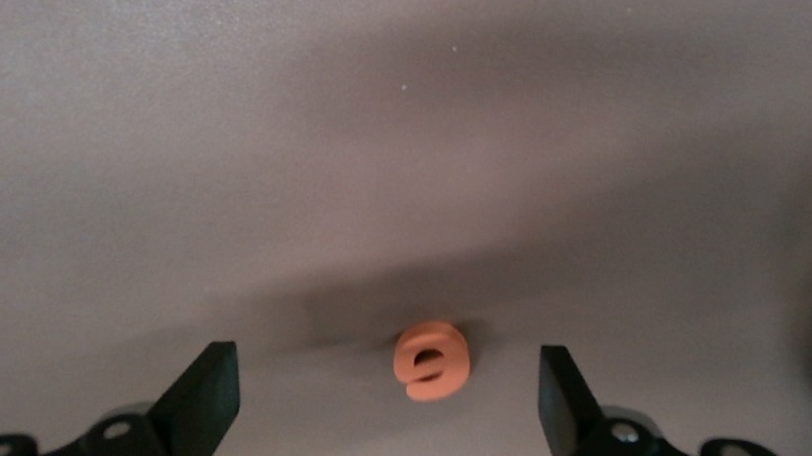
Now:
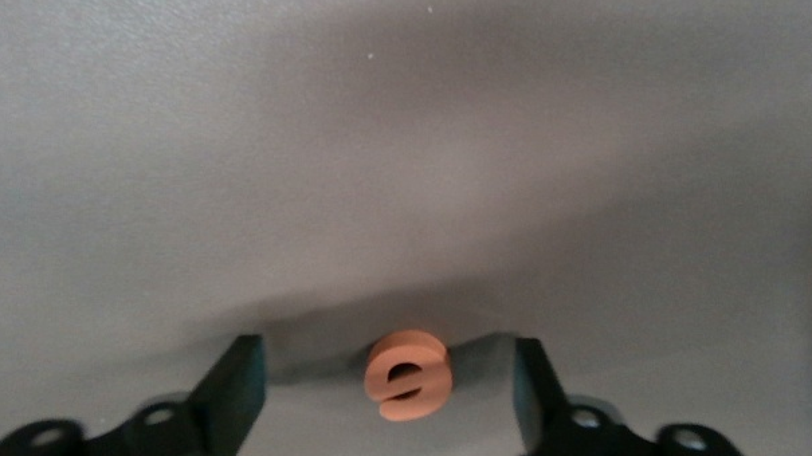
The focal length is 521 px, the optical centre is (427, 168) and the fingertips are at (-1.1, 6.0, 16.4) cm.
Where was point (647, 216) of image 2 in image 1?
[641, 211]
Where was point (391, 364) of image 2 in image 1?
[416, 350]
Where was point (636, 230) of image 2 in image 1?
[631, 224]
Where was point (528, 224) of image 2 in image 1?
[534, 221]
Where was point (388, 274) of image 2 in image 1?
[403, 262]
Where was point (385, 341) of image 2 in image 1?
[411, 330]
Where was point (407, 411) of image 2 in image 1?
[431, 391]
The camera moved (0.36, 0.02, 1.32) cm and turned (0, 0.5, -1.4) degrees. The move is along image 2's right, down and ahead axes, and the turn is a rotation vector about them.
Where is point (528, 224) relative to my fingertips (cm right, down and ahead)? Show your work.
In image 1: (534, 221)
Lens distortion: small
Corrected for the turn = (534, 221) rotated by (0, -0.5, 1.4) degrees = (528, 223)
Disparity in y = 223 - 224 = -1 px, too small to triangulate
Depth ≈ 14.5 cm
Right of the camera = (x - centre x) · depth / focal length = (528 - 427) · 14.5 / 521 = 2.8 cm
Down from the camera = (y - centre y) · depth / focal length = (224 - 168) · 14.5 / 521 = 1.6 cm
Offset = (right, down, depth) - fingertips = (2.8, 1.6, 14.5) - (-1.1, 6.0, 16.4) = (3.9, -4.4, -1.9) cm
If I closed now, would that point be between the fingertips? no
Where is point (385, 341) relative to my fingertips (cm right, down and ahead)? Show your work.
In image 1: (411, 330)
Lens distortion: small, but the shift is too small to rely on once the turn is undone
Depth ≈ 15.2 cm
Right of the camera = (x - centre x) · depth / focal length = (385 - 427) · 15.2 / 521 = -1.2 cm
Down from the camera = (y - centre y) · depth / focal length = (341 - 168) · 15.2 / 521 = 5.0 cm
Offset = (right, down, depth) - fingertips = (-1.2, 5.0, 15.2) - (-1.1, 6.0, 16.4) = (-0.1, -1.0, -1.2) cm
If I closed now, would that point be between the fingertips? maybe
